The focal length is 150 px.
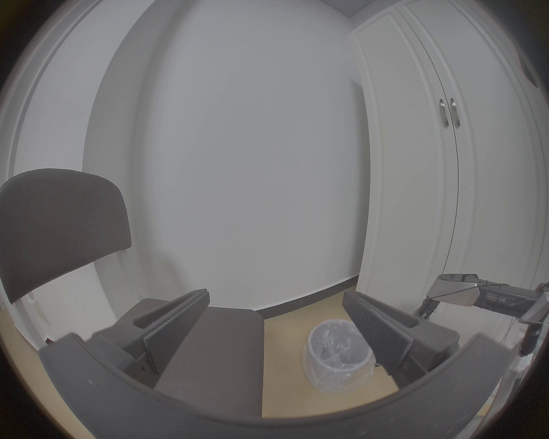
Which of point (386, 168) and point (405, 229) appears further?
point (386, 168)

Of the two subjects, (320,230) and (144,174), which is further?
(320,230)

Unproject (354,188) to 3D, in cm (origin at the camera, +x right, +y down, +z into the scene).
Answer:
(52.7, -20.7, 88.8)

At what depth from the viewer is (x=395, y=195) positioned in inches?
20.69

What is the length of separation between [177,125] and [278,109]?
47.1 cm

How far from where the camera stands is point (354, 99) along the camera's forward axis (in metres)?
0.790

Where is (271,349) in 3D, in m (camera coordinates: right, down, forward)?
(-0.015, 0.639, 0.581)

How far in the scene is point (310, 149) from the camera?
718 millimetres

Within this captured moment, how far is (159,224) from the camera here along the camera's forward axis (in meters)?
0.515

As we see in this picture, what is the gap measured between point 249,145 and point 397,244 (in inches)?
30.92

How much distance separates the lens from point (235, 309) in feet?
1.121

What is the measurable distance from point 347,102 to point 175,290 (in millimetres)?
1491

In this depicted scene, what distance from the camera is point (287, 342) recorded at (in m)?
0.620

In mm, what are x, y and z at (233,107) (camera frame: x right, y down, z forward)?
(-183, -500, 544)

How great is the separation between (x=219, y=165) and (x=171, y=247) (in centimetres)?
40.8

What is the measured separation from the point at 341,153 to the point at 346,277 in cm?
86.9

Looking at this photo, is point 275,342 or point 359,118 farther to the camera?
point 359,118

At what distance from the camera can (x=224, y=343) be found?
235mm

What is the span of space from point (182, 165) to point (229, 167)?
19.7cm

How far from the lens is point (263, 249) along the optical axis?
0.709m

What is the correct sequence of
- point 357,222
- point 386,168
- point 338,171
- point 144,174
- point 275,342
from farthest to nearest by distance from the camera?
1. point 357,222
2. point 338,171
3. point 275,342
4. point 386,168
5. point 144,174

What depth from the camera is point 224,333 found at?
0.849 ft

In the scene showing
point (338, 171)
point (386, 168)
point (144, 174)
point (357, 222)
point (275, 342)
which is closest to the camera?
point (144, 174)
